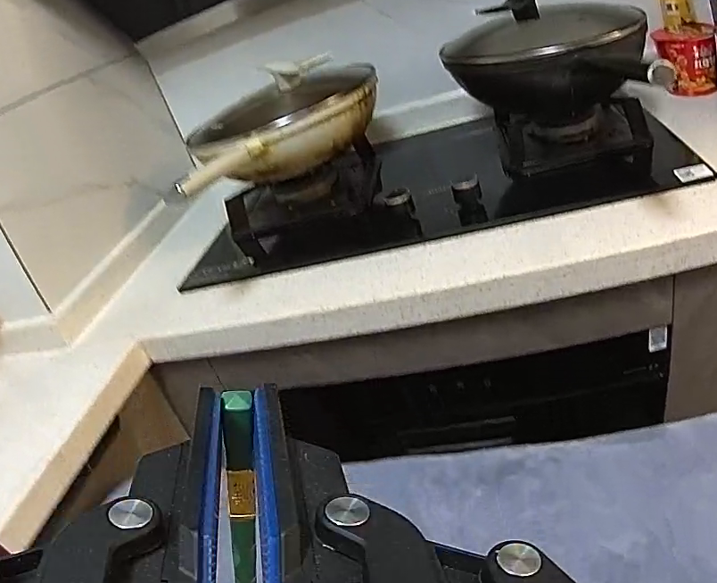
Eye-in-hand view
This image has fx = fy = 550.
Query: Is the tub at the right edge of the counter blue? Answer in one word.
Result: Red.
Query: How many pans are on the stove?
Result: There are two pans on the stove.
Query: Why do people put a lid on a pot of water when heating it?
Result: A lid traps heat and steam, so the water boils faster.
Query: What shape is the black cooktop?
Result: The black cooktop is rectangular.
Query: The spot at pixel [68, 503] or the grey-blue cloth at [638, 562]: which one is farther away from the camera? Reply in plain English.
Result: The spot at pixel [68, 503] is more distant.
